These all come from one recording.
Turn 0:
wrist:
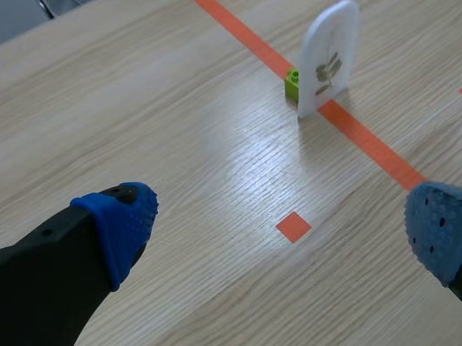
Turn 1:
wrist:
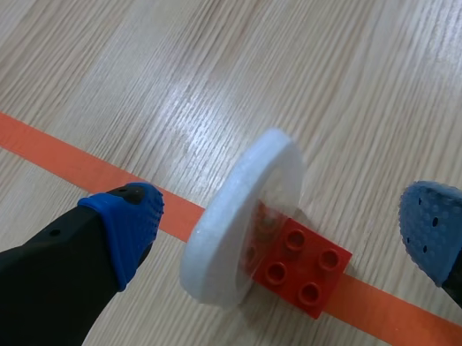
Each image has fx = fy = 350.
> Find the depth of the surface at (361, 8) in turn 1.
0.211 m.
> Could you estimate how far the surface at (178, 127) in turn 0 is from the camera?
0.335 m.
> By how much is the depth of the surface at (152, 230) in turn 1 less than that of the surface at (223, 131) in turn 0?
0.208 m.
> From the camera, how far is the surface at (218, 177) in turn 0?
0.303 m.
